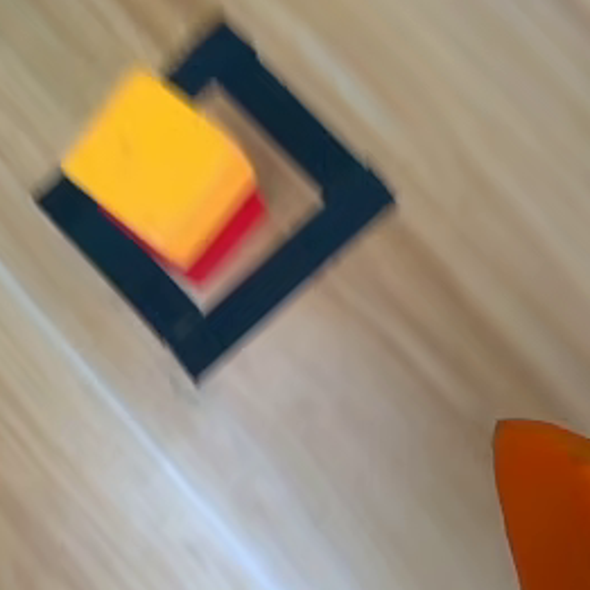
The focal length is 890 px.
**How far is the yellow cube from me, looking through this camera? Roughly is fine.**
Roughly 266mm.

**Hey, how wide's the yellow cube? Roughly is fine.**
Around 54mm across.

